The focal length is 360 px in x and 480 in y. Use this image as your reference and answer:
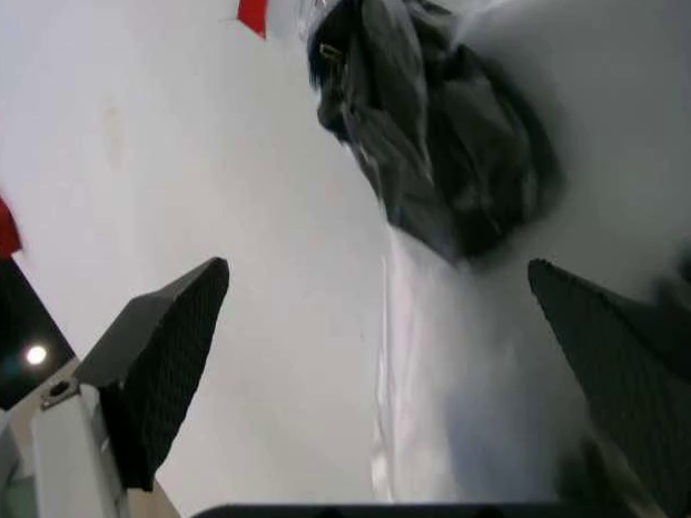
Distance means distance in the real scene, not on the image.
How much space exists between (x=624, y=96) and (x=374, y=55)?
0.090 meters

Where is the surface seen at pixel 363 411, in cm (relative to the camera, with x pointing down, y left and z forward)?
(9.0, -1.4, 28.4)

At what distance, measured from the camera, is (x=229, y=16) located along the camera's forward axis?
238mm

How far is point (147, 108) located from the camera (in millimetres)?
330

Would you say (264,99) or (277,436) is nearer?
(264,99)

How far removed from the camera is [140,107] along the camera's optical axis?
1.105ft

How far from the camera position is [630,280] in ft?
0.466

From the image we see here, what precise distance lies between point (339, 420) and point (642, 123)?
251 millimetres

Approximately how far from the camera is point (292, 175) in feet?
0.821

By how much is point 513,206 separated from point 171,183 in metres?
0.313

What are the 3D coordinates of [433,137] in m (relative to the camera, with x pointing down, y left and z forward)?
(-0.036, -0.035, 0.144)

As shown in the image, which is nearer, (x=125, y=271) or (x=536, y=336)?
(x=536, y=336)

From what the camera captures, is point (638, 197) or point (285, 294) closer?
point (638, 197)

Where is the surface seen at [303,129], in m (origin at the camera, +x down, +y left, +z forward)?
(-0.062, 0.027, 0.232)

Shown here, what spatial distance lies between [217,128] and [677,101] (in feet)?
0.878

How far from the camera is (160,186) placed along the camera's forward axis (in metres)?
0.361

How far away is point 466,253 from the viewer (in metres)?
0.149

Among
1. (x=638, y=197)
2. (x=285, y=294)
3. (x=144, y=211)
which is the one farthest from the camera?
(x=144, y=211)

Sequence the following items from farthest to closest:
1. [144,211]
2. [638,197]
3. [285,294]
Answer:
[144,211] > [285,294] > [638,197]

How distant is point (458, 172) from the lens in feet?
0.476

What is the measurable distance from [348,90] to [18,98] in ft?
1.993

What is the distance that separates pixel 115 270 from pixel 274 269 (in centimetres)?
34.3

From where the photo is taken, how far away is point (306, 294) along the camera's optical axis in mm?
281
